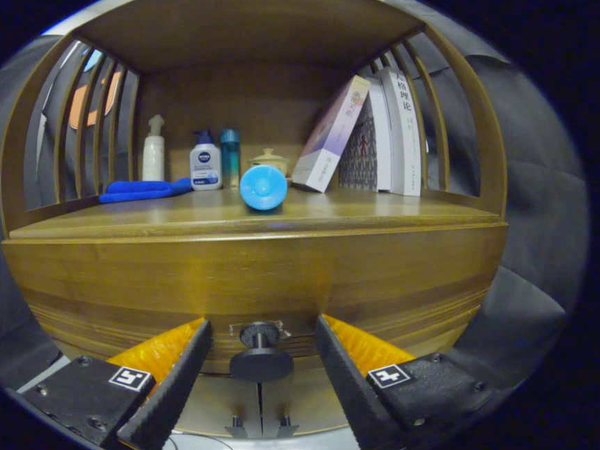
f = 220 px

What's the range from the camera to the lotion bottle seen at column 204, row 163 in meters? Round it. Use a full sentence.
The lotion bottle seen at column 204, row 163 appears at a camera distance of 0.37 m.
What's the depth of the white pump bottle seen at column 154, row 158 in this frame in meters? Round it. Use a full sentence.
The camera is separated from the white pump bottle seen at column 154, row 158 by 0.35 m.
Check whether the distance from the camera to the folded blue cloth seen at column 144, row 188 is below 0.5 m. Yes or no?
Yes
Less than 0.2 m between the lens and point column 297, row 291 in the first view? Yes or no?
Yes
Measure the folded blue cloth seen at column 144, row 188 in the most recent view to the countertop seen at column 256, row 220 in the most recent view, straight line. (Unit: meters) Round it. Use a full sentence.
The folded blue cloth seen at column 144, row 188 in the most recent view and the countertop seen at column 256, row 220 in the most recent view are 0.26 m apart.
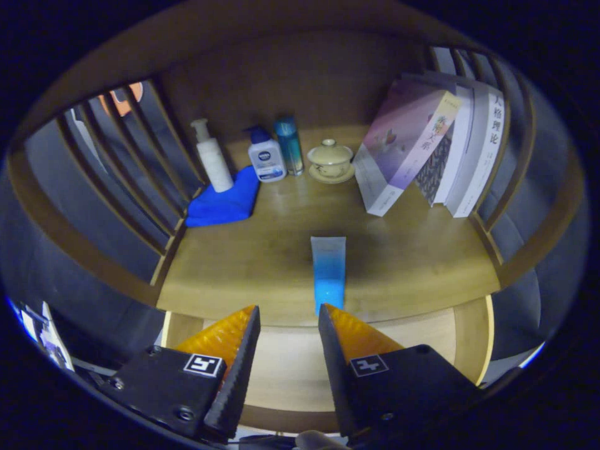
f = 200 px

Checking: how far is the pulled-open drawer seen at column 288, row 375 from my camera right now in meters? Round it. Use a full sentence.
The photo places the pulled-open drawer seen at column 288, row 375 at a depth of 0.22 m.
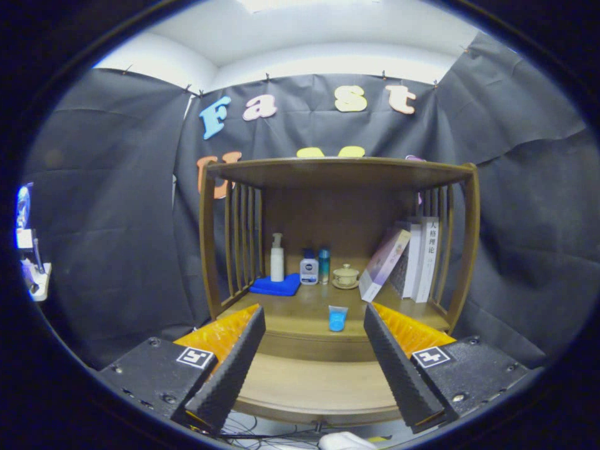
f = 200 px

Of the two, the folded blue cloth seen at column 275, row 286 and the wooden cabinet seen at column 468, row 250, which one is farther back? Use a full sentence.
Comparing how far the folded blue cloth seen at column 275, row 286 and the wooden cabinet seen at column 468, row 250 are from the camera, the farther is the folded blue cloth.
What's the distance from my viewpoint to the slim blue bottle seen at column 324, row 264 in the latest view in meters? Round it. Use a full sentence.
Looking through the camera, the slim blue bottle seen at column 324, row 264 in the latest view is about 0.64 m away.
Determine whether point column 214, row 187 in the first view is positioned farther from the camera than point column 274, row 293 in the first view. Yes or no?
Yes
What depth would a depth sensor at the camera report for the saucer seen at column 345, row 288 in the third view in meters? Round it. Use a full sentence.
The camera depth at the saucer seen at column 345, row 288 in the third view is 0.57 m.
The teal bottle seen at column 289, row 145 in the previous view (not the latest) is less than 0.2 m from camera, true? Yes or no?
No
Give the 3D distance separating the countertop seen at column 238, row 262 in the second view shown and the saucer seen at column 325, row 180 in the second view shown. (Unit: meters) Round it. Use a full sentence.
As the crow flies, the countertop seen at column 238, row 262 in the second view shown to the saucer seen at column 325, row 180 in the second view shown is 0.21 m.
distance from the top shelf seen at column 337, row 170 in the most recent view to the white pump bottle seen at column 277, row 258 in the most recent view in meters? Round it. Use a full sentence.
The 3D distance between the top shelf seen at column 337, row 170 in the most recent view and the white pump bottle seen at column 277, row 258 in the most recent view comes to 0.41 m.
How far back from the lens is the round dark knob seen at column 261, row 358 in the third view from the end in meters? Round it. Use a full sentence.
The distance between the lens and the round dark knob seen at column 261, row 358 in the third view from the end is 0.09 m.
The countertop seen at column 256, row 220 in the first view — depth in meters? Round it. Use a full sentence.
The countertop seen at column 256, row 220 in the first view lies at roughly 0.12 m from the camera.
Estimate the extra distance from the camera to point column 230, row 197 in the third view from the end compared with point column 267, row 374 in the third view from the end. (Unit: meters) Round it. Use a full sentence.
The camera's distance to point column 230, row 197 in the third view from the end is greater than its distance to point column 267, row 374 in the third view from the end by 0.14 m.
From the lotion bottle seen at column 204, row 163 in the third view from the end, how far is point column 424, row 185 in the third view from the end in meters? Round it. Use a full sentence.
The 3D distance between the lotion bottle seen at column 204, row 163 in the third view from the end and point column 424, row 185 in the third view from the end comes to 0.38 m.
